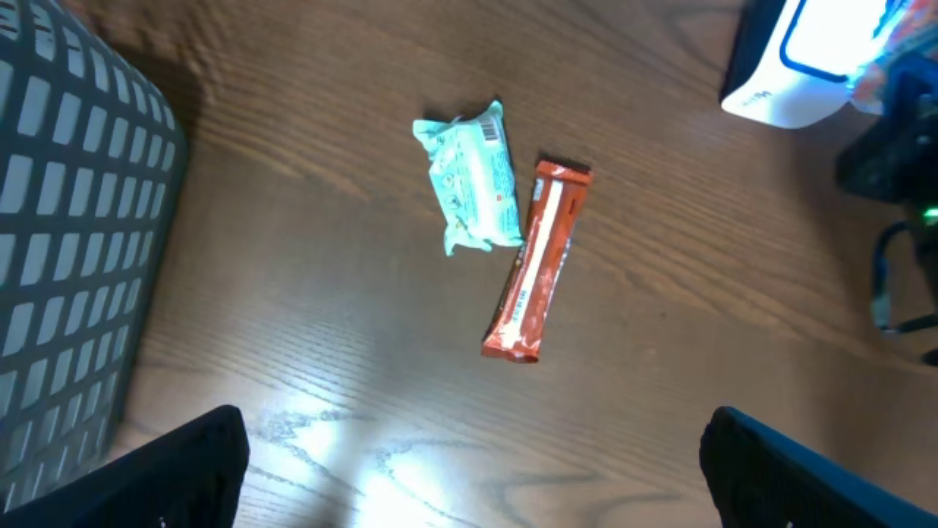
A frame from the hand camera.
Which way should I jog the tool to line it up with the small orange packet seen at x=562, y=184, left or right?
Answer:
Right.
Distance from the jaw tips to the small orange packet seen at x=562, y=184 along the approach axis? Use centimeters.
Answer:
33.5 centimeters.
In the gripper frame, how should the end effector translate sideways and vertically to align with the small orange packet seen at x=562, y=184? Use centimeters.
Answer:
7.9 centimeters to the right; 4.9 centimeters down.
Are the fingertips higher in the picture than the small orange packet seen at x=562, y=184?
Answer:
No.
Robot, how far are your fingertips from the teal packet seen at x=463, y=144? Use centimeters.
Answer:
31.8 centimeters.
